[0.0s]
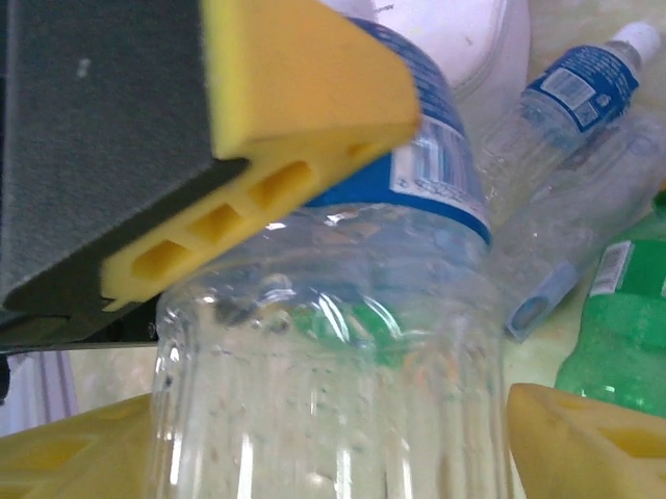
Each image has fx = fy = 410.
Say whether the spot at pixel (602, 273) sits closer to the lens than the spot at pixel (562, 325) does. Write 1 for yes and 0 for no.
1

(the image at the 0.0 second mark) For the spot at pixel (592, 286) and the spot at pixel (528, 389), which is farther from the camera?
The spot at pixel (592, 286).

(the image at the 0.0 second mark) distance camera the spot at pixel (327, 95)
5.9 cm.

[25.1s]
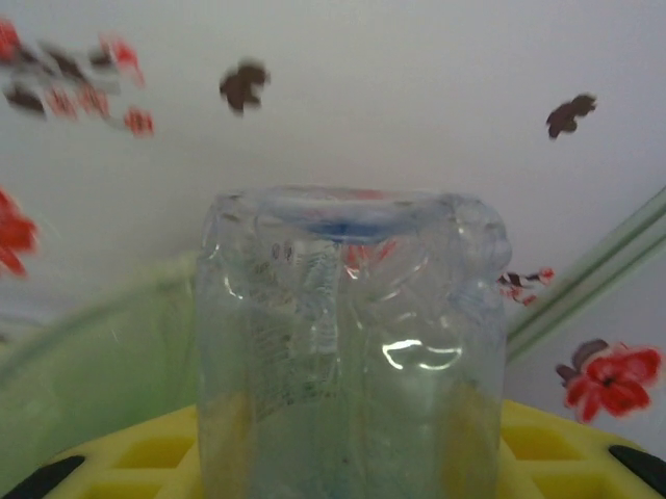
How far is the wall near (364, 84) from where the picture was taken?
30.8 cm.

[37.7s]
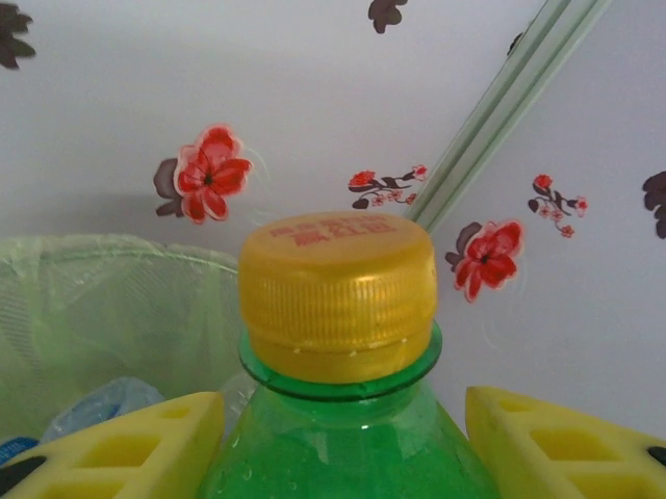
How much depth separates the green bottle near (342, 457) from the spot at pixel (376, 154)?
37.9 cm.

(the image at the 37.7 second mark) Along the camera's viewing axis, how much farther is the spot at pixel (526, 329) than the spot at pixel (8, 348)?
20.6 cm.

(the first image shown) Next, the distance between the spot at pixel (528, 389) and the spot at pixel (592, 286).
16.5 cm.

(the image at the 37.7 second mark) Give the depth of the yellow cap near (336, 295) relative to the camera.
6.2 cm.

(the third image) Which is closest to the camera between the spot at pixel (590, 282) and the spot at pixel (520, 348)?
The spot at pixel (590, 282).

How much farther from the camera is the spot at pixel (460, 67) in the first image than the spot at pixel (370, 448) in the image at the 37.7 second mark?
21.2 cm.

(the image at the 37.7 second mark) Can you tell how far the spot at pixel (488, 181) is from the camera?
46.4 cm.

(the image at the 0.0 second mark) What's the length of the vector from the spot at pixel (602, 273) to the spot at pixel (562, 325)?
5.4 cm.

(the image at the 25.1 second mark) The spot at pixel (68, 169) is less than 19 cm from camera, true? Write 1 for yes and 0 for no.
0

